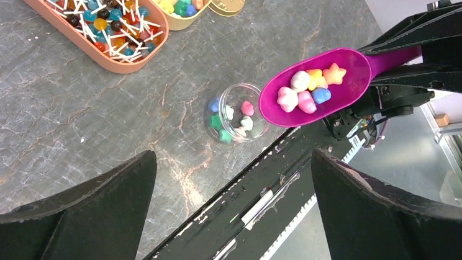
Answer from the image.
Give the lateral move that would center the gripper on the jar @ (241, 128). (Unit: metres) Right: 0.013 metres.
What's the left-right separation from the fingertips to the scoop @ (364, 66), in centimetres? Right: 13.0 centimetres.
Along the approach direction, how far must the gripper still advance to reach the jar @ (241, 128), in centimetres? 17.8 centimetres.
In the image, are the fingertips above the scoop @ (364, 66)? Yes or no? No.
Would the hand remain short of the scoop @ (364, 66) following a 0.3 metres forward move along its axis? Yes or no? No.
